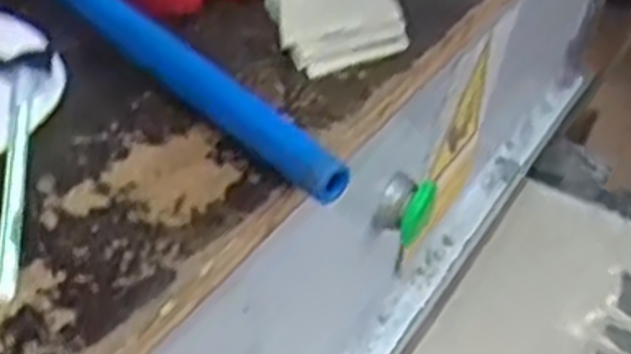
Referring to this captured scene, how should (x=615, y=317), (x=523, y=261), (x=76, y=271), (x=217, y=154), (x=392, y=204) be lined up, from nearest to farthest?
(x=76, y=271) → (x=217, y=154) → (x=392, y=204) → (x=615, y=317) → (x=523, y=261)

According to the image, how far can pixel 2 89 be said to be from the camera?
1.502 ft

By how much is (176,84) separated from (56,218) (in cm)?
10.0

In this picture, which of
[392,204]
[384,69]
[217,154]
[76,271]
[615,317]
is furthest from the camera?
[615,317]

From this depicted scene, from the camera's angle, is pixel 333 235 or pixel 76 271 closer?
pixel 76 271

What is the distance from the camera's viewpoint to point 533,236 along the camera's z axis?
3.381 feet

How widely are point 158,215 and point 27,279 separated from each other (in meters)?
0.060

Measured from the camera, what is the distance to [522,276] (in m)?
1.037

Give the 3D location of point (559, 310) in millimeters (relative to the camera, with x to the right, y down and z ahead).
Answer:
(231, 127, 1013)

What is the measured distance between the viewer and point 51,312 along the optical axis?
355mm

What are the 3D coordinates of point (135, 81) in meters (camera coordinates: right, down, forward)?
(-0.084, -0.045, 0.491)

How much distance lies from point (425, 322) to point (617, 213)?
13.84 inches

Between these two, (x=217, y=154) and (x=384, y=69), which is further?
(x=384, y=69)

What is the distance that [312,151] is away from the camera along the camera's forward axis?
0.430 m

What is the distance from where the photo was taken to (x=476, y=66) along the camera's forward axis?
0.682 meters

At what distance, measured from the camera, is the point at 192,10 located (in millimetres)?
540

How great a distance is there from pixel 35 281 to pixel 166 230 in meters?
0.056

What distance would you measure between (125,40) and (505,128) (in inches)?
19.52

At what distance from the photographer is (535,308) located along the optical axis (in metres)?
1.027

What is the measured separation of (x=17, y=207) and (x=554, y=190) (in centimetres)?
73.5

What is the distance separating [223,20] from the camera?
1.797 feet

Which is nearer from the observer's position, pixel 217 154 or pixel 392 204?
pixel 217 154

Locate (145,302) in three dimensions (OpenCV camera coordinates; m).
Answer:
(-0.059, 0.043, 0.364)
